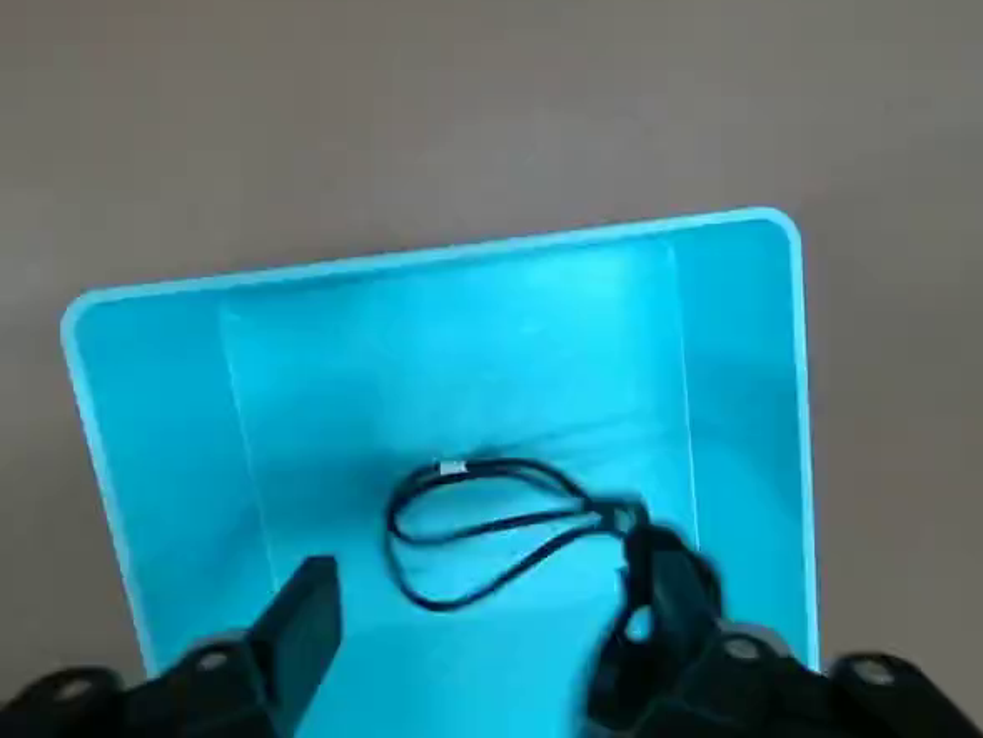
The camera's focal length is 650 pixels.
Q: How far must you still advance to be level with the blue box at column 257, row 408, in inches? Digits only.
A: 5.8
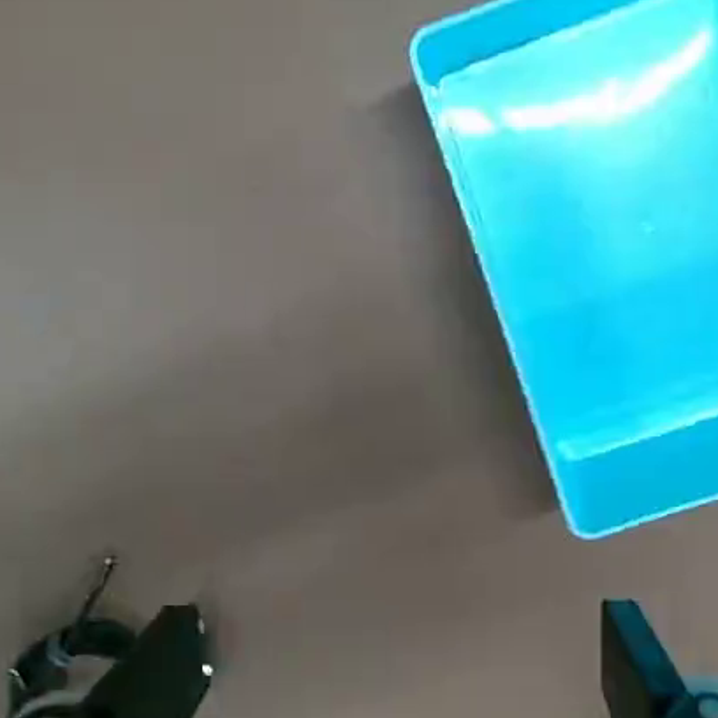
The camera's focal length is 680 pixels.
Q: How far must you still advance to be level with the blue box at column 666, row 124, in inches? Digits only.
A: 12.9
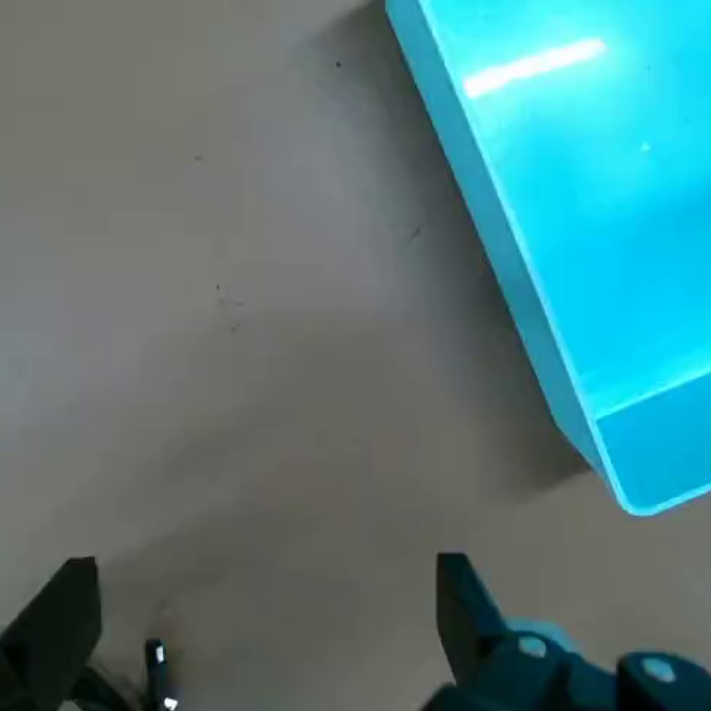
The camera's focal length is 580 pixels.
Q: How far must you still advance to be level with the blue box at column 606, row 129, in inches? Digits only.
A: 8.2
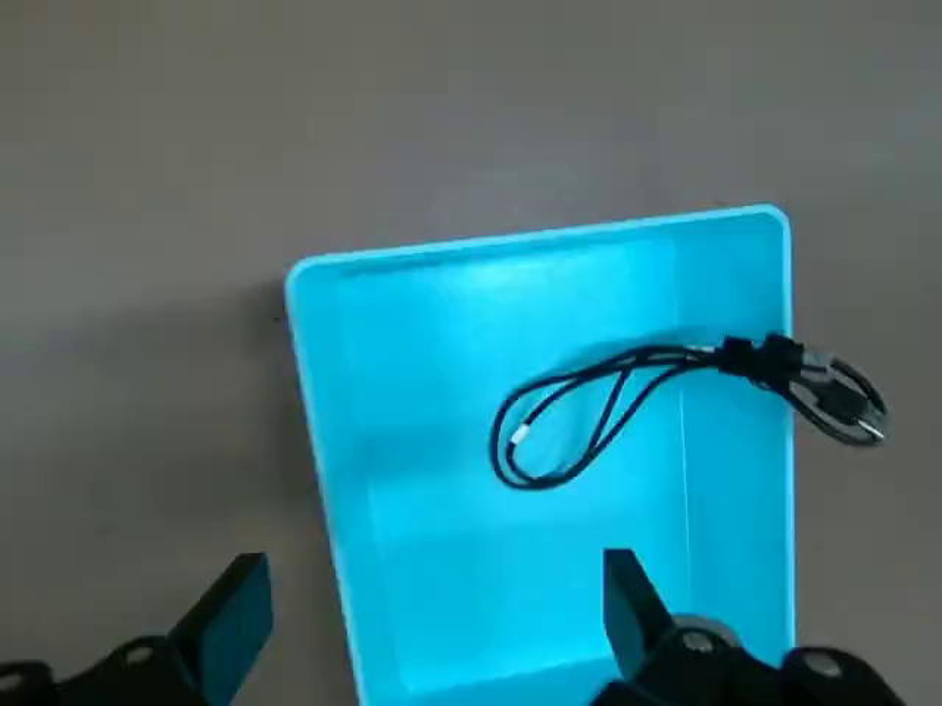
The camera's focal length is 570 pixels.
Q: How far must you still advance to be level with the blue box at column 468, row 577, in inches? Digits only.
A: 8.7
